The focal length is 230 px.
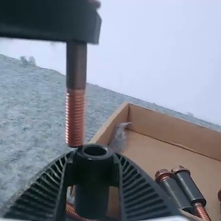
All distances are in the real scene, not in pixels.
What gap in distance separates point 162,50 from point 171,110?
0.388ft

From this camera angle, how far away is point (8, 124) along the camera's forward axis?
295 mm

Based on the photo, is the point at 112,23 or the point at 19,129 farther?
the point at 112,23

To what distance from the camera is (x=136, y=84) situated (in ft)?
1.523

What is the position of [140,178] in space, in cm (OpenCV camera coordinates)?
(1.4, 3.1, 10.3)

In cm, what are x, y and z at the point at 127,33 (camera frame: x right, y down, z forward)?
(3.2, -14.8, 43.3)

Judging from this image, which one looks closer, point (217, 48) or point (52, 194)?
point (52, 194)

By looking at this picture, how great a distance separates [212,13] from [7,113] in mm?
357

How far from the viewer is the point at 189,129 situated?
1.023 feet

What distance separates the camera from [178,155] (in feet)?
1.004

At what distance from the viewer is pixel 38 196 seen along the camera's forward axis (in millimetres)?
90

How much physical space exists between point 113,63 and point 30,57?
20.3cm

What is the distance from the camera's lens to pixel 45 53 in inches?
19.91

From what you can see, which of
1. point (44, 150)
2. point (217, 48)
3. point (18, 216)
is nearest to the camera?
point (18, 216)

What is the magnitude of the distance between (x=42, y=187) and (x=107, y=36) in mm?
396

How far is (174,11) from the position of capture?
39.2cm

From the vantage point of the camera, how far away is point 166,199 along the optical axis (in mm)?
91

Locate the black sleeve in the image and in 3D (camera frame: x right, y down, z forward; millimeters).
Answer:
(92, 189), at (-10, 42, 120)
